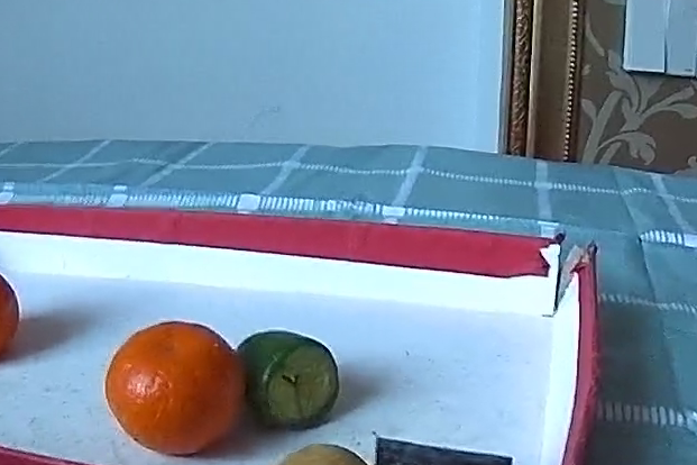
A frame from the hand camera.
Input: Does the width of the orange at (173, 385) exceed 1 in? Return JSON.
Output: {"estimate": true}
